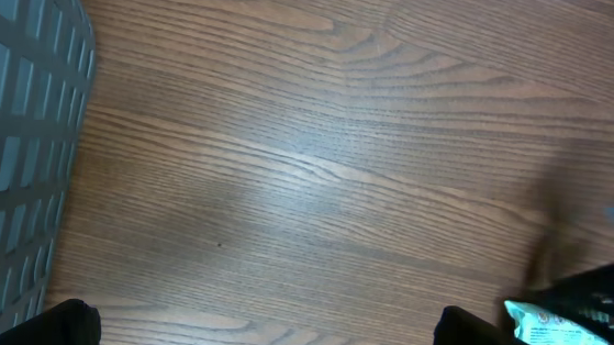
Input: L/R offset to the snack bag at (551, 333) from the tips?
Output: 0.276 m to the right to line up with the snack bag at (551, 333).
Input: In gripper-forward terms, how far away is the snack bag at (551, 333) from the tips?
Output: Roughly 0.176 m.
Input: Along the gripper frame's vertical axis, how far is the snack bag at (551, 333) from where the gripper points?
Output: Moving 0.195 m down aligns it.
